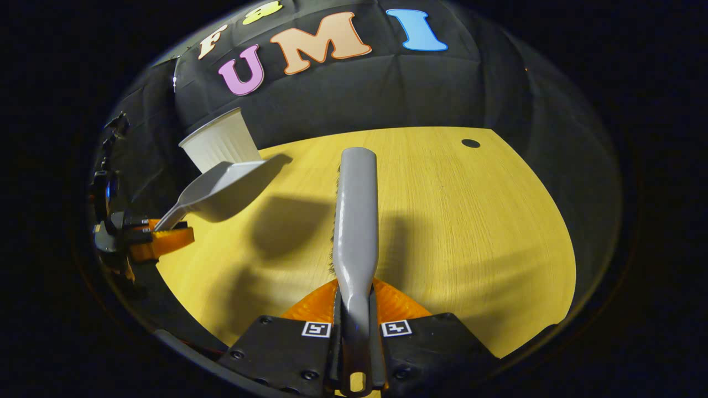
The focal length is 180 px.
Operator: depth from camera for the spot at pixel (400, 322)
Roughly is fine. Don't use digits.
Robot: Six centimetres
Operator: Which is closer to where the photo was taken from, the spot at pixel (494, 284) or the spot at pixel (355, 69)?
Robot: The spot at pixel (494, 284)
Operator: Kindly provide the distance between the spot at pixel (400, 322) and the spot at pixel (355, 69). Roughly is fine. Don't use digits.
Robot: Sixty-four centimetres
